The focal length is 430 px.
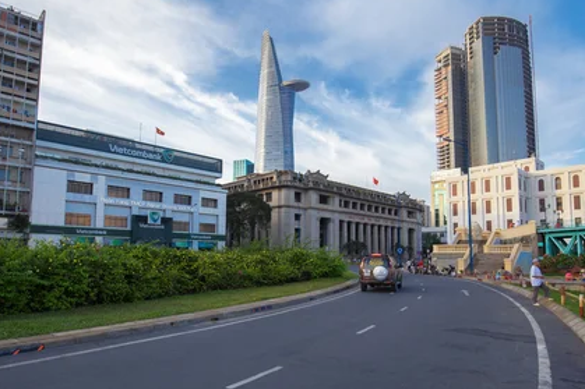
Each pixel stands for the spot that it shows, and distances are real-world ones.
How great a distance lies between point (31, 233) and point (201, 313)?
159 feet

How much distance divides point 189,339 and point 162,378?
3032mm

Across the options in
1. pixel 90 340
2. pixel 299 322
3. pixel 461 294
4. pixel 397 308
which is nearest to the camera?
pixel 90 340

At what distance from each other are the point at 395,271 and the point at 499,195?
193ft

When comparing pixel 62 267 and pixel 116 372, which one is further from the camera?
pixel 62 267

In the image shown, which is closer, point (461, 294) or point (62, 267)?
point (62, 267)

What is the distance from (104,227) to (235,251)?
40.2 metres

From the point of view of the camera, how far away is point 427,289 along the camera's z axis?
24.5 m

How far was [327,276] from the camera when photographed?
31.2m

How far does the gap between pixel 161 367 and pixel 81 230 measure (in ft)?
177

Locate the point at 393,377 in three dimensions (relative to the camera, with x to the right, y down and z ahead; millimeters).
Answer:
(1515, 2770, 6348)

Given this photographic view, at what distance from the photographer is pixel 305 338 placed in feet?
30.8

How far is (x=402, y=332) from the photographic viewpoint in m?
10.3

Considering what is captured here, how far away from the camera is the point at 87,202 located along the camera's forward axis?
55774mm

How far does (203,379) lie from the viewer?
605 cm

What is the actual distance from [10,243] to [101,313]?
355cm

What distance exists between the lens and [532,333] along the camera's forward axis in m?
10.4

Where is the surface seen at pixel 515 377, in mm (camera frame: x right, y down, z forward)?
(3416, 2807, 6448)

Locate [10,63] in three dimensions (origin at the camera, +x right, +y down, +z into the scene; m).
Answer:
(-38.58, -17.78, 60.16)

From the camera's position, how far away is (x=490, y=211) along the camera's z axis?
75284 mm

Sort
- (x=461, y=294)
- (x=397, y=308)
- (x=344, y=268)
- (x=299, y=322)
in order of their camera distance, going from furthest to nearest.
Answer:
1. (x=344, y=268)
2. (x=461, y=294)
3. (x=397, y=308)
4. (x=299, y=322)

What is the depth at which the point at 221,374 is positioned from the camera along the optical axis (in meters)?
6.35

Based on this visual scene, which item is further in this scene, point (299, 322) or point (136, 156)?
point (136, 156)
